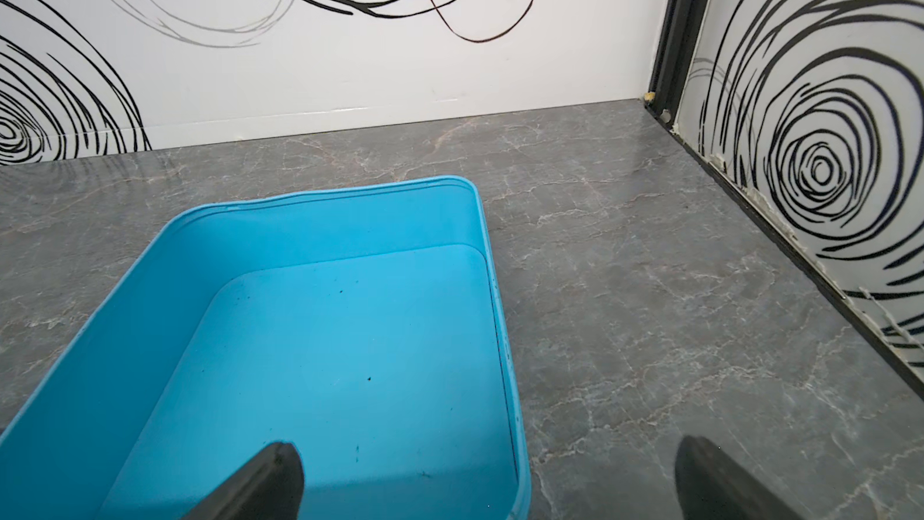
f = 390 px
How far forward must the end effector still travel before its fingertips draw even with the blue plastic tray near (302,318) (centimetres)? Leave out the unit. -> 13.6
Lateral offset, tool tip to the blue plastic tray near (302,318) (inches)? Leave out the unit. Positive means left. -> 4.4
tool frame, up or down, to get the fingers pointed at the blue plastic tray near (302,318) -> down
